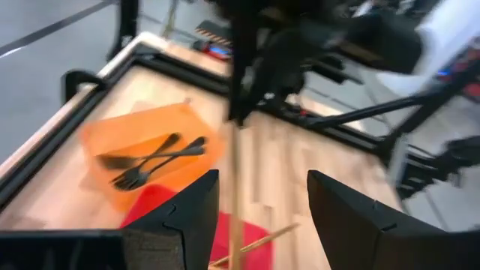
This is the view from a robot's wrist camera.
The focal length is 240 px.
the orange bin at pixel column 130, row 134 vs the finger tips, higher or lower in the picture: higher
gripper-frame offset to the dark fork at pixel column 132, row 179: left by 0.178 meters, down by 0.130 meters, forward by 0.227 meters
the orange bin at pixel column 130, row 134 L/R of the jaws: left
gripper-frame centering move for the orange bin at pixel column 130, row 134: left by 0.197 meters, down by 0.079 meters
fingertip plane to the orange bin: 0.285 meters
